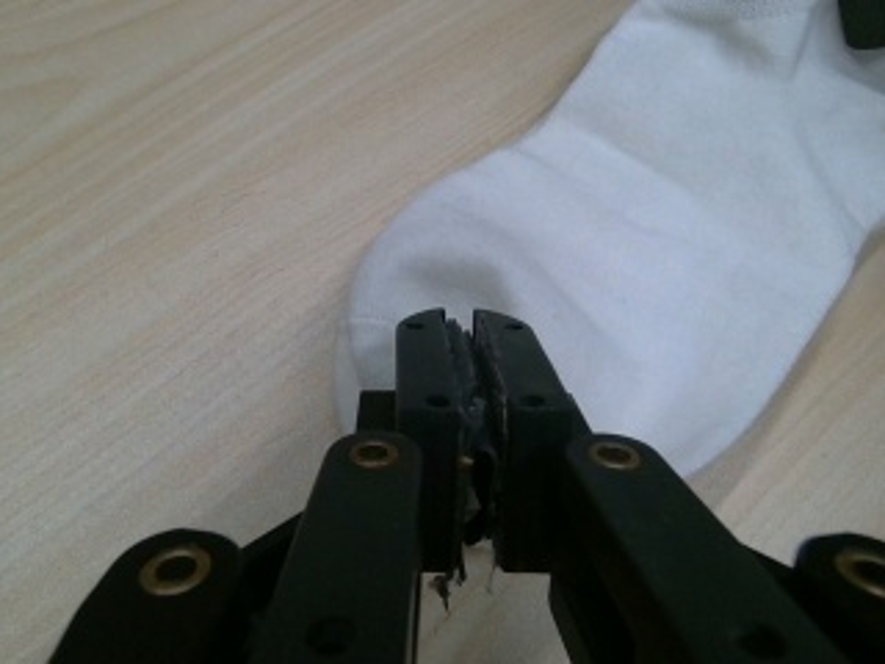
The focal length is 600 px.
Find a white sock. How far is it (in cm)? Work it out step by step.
Location: (659, 228)
Edges: (524, 143), (772, 391)
Size in the image = √((772 - 524)² + (391 - 143)²) = 351 px
Real size ≈ 8.1 cm
Distance from the camera = focal length · real size / size in the image = 600 · 8.1 / 351 = 13.8 cm
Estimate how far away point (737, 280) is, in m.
0.134
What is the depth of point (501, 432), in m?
0.076
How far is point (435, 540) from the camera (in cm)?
7.6
